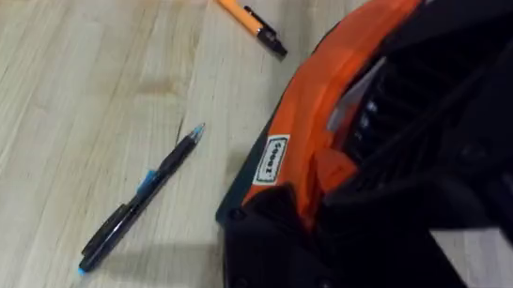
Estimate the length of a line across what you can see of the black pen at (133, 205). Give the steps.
Real size ≈ 14.4 cm
Opposite edges: (79, 271), (201, 123)
Apparent size = sqrt((201 - 79)^2 + (271 - 123)^2) = 192 px
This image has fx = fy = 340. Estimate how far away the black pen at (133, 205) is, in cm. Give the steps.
Depth = focal length * real size / apparent size = 340 * 14.4 / 192 = 25.5 cm
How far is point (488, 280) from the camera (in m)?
0.24
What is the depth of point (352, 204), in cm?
14.5
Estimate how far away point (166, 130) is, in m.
0.29
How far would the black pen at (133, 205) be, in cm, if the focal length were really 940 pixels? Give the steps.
Depth = focal length * real size / apparent size = 940 * 14.4 / 192 = 70.5 cm
